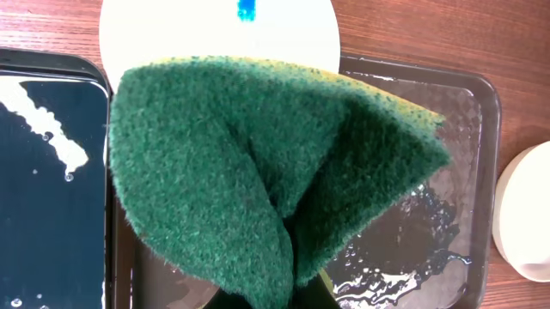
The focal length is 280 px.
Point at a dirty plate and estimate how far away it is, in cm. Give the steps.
Position in the image: (216, 35)
Edges: (100, 45), (339, 45)
Apparent size = 339 - 100 = 239 px
Actual size: about 18.4 cm
Depth = focal length * actual size / apparent size = 280 * 18.4 / 239 = 21.6 cm
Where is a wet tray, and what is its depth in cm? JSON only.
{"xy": [455, 112], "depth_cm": 32.4}
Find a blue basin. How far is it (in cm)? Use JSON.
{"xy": [51, 189], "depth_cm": 21.9}
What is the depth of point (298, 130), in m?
0.074
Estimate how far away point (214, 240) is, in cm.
7.0
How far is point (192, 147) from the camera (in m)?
0.069
